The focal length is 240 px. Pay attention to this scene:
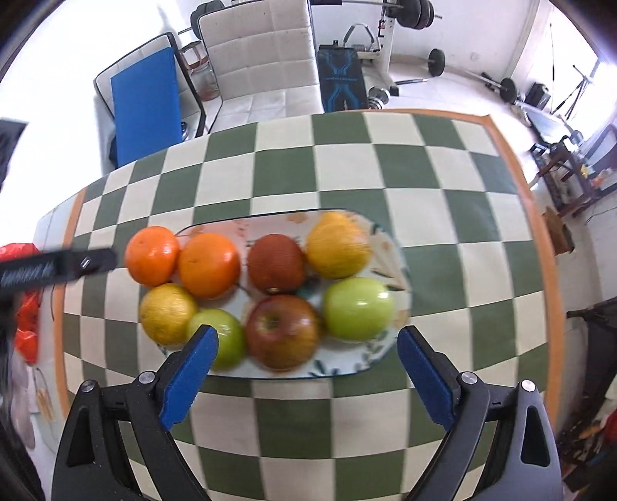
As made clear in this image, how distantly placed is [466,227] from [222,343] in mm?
290

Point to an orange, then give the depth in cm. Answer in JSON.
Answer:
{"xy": [153, 254], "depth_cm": 18.7}

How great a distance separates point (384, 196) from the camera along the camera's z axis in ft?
0.847

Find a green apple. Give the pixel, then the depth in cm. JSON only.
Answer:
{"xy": [226, 339], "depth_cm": 17.5}

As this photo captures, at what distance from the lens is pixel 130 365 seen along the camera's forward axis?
0.225 metres

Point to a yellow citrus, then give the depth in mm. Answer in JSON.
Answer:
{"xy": [168, 314], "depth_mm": 177}

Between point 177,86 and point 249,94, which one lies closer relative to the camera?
point 177,86

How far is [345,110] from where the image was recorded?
1.077 metres

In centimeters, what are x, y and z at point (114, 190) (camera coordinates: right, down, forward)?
(-34.3, -12.6, 30.8)

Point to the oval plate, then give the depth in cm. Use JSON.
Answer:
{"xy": [355, 357], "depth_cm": 19.5}

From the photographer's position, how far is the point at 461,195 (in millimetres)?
252

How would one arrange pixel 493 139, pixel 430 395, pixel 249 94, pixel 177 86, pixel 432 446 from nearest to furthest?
pixel 430 395
pixel 432 446
pixel 493 139
pixel 177 86
pixel 249 94

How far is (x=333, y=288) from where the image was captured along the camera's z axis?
18.7cm

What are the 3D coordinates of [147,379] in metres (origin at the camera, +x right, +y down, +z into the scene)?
(-0.061, 0.045, 0.068)

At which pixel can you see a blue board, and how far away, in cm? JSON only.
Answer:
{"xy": [147, 104], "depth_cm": 55.6}

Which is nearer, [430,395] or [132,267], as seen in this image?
[430,395]

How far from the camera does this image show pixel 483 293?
0.217 metres

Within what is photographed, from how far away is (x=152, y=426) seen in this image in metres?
0.047

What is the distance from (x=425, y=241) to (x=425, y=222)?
25 millimetres

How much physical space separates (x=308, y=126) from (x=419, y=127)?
0.168 m

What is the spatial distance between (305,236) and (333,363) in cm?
12.6

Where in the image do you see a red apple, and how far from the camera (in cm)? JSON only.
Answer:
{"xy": [284, 332], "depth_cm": 16.6}

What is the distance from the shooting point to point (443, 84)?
52.57 inches
